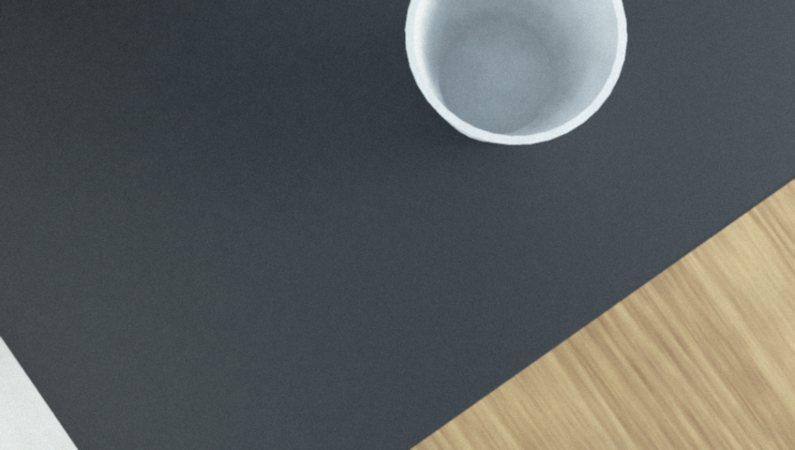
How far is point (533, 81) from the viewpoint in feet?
1.92

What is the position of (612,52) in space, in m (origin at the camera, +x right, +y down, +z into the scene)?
(0.079, -0.064, 0.488)

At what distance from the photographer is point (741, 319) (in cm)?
125.9

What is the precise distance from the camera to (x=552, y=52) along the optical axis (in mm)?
577

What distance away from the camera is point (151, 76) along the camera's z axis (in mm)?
588

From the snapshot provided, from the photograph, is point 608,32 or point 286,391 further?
point 286,391

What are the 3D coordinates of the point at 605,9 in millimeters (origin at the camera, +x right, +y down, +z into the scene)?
(77, -80, 494)

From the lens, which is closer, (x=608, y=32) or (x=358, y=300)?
(x=608, y=32)

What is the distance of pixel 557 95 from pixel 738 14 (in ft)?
0.31

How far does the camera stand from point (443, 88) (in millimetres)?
584

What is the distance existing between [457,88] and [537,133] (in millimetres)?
107

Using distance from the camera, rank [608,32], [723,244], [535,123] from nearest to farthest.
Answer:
[608,32]
[535,123]
[723,244]

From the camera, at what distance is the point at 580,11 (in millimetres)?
520

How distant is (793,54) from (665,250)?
10.4cm

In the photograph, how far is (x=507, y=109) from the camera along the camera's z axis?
58.3 cm

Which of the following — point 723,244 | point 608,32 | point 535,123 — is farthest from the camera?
point 723,244

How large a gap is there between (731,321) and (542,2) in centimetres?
78.0

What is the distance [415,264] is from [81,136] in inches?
6.24

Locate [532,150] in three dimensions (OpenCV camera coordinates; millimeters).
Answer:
(60, -33, 587)

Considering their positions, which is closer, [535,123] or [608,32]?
[608,32]

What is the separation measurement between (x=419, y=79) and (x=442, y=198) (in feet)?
0.37

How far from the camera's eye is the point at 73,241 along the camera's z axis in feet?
1.92

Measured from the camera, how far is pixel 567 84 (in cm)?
55.3
